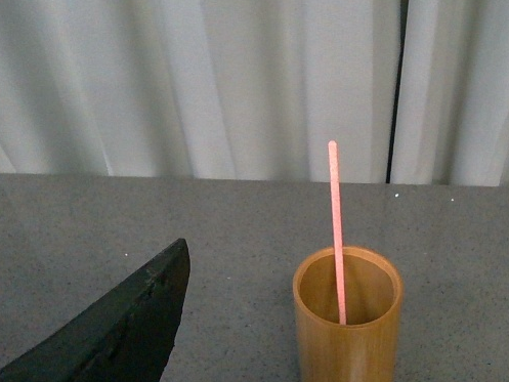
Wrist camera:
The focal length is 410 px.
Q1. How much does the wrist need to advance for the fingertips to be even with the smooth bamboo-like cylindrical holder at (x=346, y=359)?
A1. 0.097 meters.

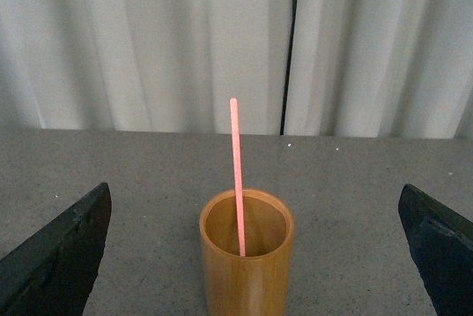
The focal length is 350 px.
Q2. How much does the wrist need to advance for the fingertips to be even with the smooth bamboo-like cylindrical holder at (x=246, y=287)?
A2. 0.097 meters.

